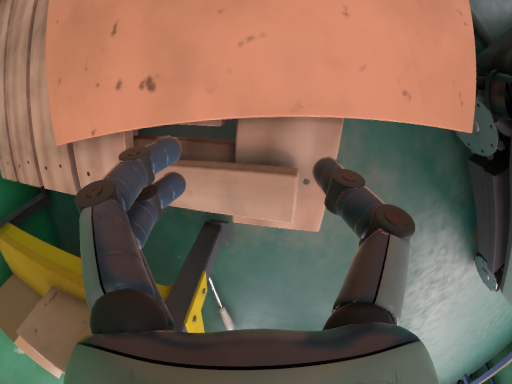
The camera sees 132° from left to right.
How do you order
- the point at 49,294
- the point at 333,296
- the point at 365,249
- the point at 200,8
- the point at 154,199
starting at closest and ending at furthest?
the point at 365,249, the point at 154,199, the point at 200,8, the point at 49,294, the point at 333,296

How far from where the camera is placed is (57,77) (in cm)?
15.9

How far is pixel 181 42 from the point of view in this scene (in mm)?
147

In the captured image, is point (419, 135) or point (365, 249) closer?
point (365, 249)

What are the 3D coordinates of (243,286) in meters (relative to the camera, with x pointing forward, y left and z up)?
(0.445, 0.027, -0.201)

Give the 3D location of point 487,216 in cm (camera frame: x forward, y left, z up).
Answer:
(24.6, -42.2, -4.5)

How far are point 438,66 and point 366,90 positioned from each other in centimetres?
8.4

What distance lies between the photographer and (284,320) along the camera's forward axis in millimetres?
492

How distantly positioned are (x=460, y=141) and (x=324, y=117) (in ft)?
1.043

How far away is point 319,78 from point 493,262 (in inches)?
19.86

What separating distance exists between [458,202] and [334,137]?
0.369 m

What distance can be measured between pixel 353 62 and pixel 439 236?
42.6 centimetres

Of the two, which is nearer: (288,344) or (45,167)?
(288,344)

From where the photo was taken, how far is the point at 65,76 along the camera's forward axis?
159 millimetres

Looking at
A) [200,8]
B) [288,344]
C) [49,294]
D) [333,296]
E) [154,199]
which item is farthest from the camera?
[333,296]

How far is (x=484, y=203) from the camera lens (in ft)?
0.801

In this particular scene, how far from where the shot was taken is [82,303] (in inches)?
8.70

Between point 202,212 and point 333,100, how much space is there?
28.6 centimetres

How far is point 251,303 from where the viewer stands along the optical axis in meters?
0.470

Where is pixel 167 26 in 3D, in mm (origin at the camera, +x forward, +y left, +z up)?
(141, 74, 139)

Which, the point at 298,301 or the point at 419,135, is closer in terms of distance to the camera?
the point at 419,135

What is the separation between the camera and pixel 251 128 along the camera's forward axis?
192mm

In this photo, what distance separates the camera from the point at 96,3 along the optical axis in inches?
4.93
